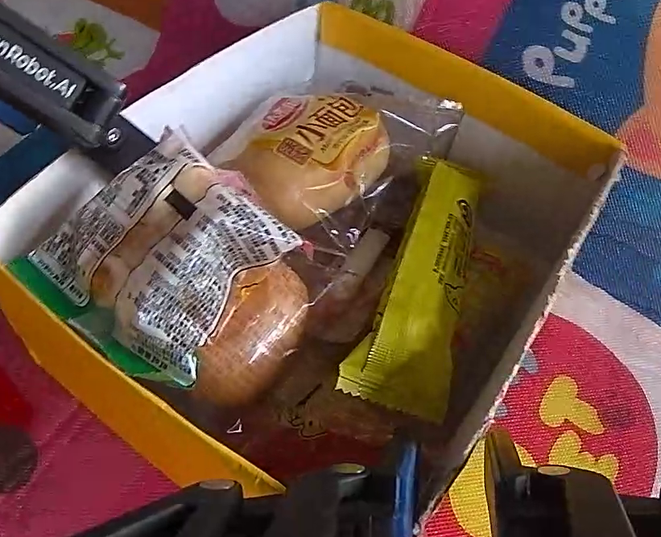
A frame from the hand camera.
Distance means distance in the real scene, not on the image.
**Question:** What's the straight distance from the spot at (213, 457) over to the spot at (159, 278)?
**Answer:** 53 millimetres

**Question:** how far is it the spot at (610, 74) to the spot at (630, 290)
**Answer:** 106 millimetres

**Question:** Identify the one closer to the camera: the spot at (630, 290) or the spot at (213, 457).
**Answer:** the spot at (213, 457)

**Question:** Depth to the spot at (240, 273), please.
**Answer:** 166 millimetres

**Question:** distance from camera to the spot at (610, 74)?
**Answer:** 249 millimetres

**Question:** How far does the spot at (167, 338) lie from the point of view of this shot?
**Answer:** 158 millimetres

